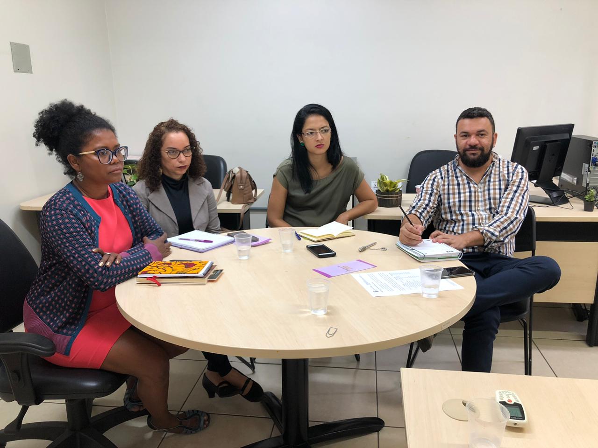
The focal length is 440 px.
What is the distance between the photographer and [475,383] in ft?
3.54

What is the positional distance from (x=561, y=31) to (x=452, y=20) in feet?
2.90

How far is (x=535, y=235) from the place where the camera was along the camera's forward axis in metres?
2.44

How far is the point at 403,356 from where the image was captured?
2.61m

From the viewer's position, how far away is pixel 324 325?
1.28m

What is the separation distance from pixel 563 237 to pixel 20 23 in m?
3.76

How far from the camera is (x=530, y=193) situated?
3129mm

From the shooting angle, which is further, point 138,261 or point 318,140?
point 318,140

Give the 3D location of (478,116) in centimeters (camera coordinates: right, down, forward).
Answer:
(98, -59, 243)

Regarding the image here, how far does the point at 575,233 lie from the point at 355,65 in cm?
221

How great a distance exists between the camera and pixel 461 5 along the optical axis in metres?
3.67

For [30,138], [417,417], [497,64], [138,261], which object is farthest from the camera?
[497,64]

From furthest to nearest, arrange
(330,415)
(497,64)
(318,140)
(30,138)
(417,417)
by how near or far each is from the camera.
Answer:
(497,64) > (30,138) > (318,140) > (330,415) > (417,417)

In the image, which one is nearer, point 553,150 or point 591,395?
point 591,395

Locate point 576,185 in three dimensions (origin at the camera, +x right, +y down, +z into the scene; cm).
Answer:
(179, -25, 287)

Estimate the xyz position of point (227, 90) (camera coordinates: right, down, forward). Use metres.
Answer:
(-0.64, -1.21, 4.02)

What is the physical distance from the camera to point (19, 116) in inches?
118

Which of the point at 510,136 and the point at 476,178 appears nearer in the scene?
the point at 476,178

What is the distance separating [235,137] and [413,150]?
1.63 metres

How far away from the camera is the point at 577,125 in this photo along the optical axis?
12.5 feet

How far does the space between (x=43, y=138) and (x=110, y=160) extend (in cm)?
31

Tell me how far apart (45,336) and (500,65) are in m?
3.82

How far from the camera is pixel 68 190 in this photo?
167 cm
